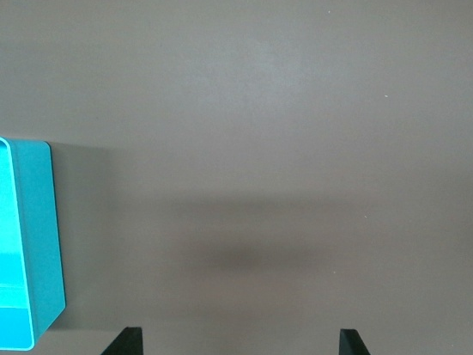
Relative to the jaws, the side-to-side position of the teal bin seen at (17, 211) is 33.1 centimeters to the left.
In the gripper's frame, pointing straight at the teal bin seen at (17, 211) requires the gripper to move up.
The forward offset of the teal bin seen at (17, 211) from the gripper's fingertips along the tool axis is 29.6 centimeters.
